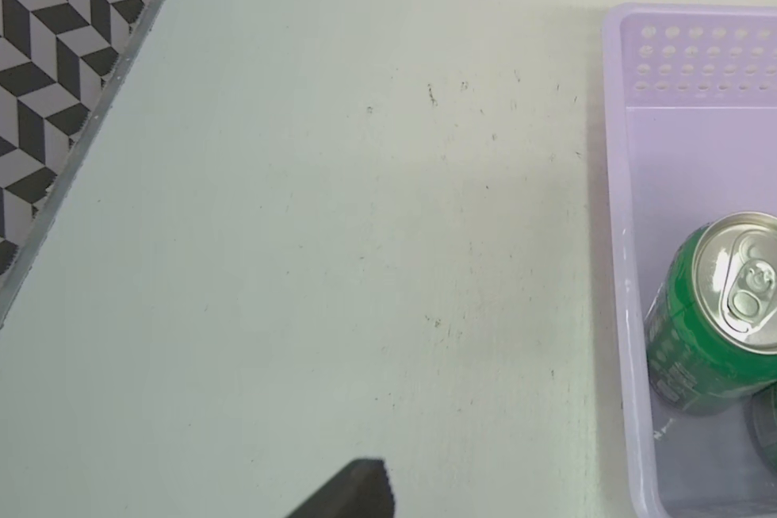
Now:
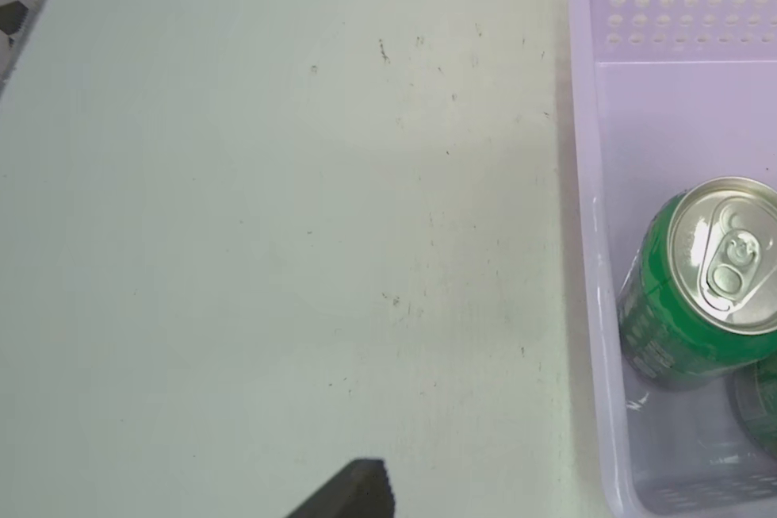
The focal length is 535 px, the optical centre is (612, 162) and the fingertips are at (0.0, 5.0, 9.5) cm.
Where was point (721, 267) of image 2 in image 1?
[741, 293]
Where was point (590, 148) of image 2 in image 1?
[621, 185]
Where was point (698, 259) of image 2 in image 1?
[720, 285]
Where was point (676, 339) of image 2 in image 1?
[699, 360]
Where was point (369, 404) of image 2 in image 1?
[410, 419]
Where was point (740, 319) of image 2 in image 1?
[758, 340]
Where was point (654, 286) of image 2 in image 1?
[679, 309]
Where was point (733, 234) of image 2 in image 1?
[752, 263]
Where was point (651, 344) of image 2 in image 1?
[675, 366]
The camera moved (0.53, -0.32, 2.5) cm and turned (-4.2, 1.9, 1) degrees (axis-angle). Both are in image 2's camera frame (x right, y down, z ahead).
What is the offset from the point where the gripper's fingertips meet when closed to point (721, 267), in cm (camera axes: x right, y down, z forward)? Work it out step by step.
Same point in image 1: (741, 293)
Lens distortion: small, but non-square pixels can throw off triangulation
Depth ≈ 18.6 cm
Right of the camera ≈ 3.8 cm
Down from the camera ≈ 3.4 cm
From the fingertips = (right, down, depth) − fingertips = (3.8, 3.4, 18.6) − (0.0, 5.0, 9.5) = (3.8, -1.6, 9.1) cm
If I closed now, would that point be between the fingertips? no
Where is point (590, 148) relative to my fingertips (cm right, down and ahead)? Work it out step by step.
Same point in image 1: (621, 185)
Lens distortion: small
With the camera's turn undone = (621, 185) rotated by (4.2, -1.9, -1) degrees = (603, 146)
Parallax in x = 603 − 590 = 13 px
Pixels from centre = 603 − 612 = -9 px
Depth = (focal length × move right − pixels from centre × move ahead) / parallax = (535 × 0.53 − (-9) × 2.5) / 13 = (283.55 − (-22.5)) / 13 = 306.05 / 13 = 23.5 cm
Right of the camera = (x − centre x) × depth / focal length = (590 − 612) × 23.5 / 535 = -1.0 cm
Down from the camera = (y − centre y) × depth / focal length = (148 − 162) × 23.5 / 535 = -0.6 cm
From the fingertips = (right, down, depth) − fingertips = (-1.0, -0.6, 23.5) − (0.0, 5.0, 9.5) = (-1.0, -5.6, 14.0) cm
If I closed now, would that point be between the fingertips? no
